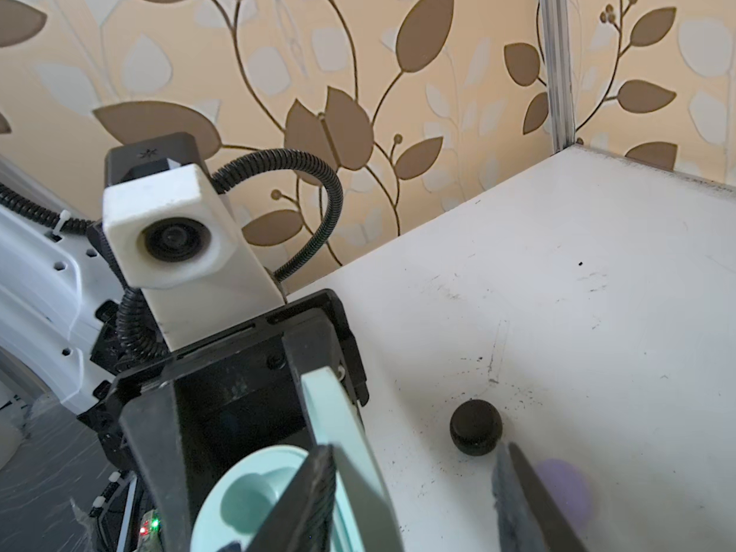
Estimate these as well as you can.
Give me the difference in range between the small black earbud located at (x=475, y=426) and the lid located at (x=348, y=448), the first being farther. around 23.8 centimeters
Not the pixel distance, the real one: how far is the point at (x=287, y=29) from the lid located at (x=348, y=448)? around 60.8 centimeters
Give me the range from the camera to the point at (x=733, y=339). around 35.1 centimeters
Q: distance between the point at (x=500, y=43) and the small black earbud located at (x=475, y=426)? around 63.8 centimeters
